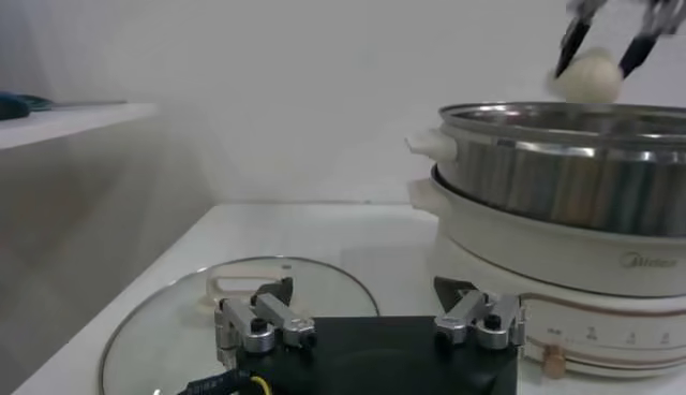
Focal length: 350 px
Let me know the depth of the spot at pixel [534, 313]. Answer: Approximately 310 millimeters.
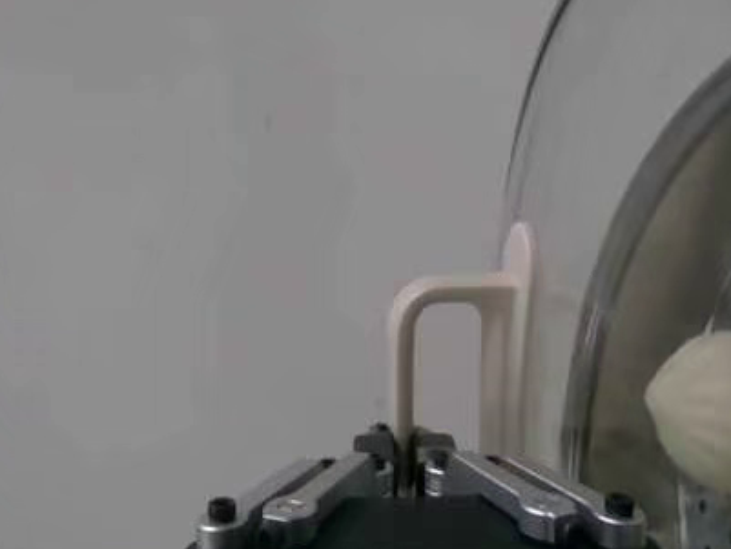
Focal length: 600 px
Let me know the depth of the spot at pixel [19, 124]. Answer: Approximately 521 millimeters.
